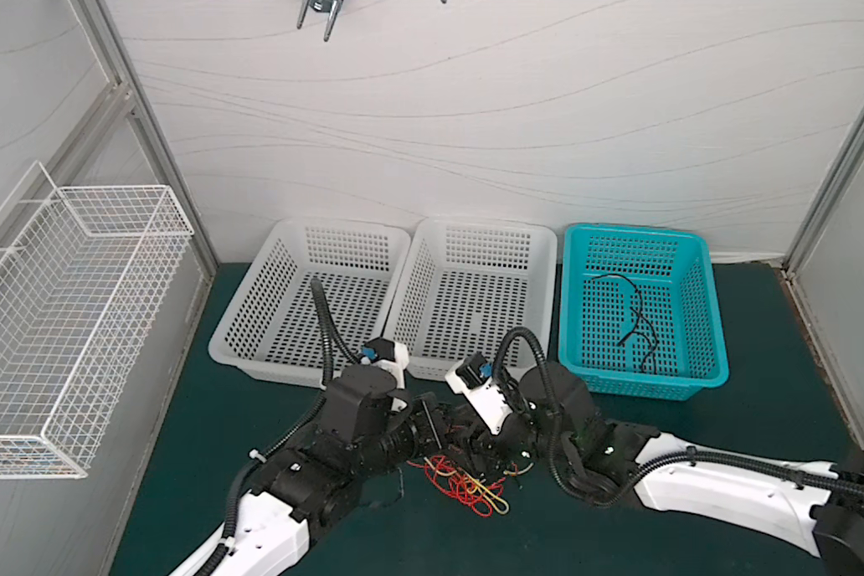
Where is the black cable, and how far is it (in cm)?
(641, 316), 115.9 cm
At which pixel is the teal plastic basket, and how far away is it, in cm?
(642, 309), 116.6 cm
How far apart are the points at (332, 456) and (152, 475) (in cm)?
52.7
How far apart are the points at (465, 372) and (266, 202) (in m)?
0.661
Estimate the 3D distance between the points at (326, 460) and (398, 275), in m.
0.525
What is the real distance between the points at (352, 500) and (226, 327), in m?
0.558
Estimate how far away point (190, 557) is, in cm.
48.9
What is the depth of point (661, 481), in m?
0.583
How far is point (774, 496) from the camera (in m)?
0.505
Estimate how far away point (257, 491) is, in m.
0.543
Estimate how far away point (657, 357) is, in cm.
110.3
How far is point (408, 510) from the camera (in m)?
0.918
